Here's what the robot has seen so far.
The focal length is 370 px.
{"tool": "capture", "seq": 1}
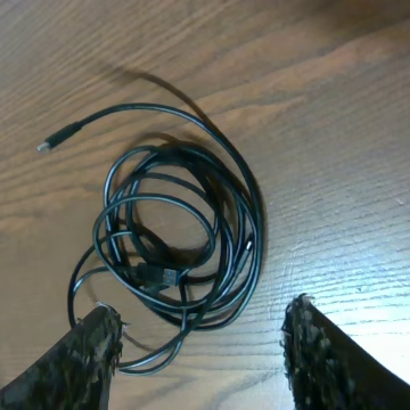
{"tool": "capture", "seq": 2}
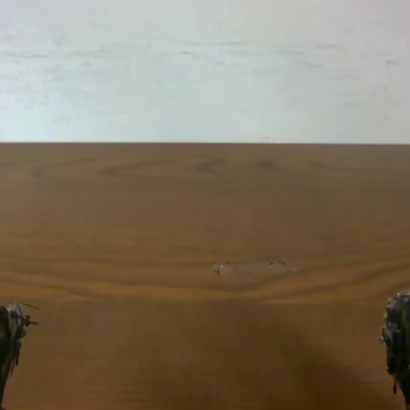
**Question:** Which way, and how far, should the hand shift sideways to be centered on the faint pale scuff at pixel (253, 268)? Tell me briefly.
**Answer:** Just about 5.7 centimetres right.

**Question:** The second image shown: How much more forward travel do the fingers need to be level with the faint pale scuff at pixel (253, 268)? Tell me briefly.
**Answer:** Approximately 22.8 centimetres.

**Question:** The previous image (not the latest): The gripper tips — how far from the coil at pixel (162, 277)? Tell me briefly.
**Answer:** Looks like 19.7 centimetres.

